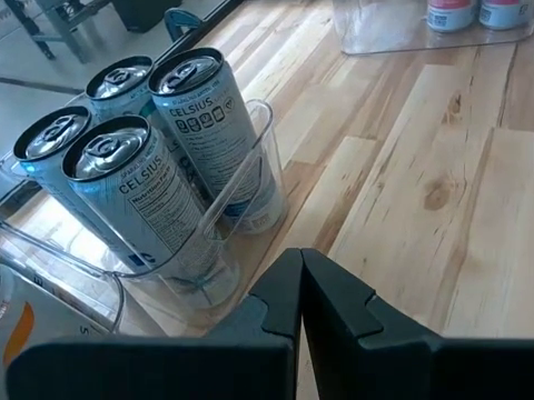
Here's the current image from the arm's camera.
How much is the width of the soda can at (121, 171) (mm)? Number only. 51
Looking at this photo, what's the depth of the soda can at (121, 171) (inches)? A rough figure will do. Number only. 7
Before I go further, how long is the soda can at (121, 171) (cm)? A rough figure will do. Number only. 16
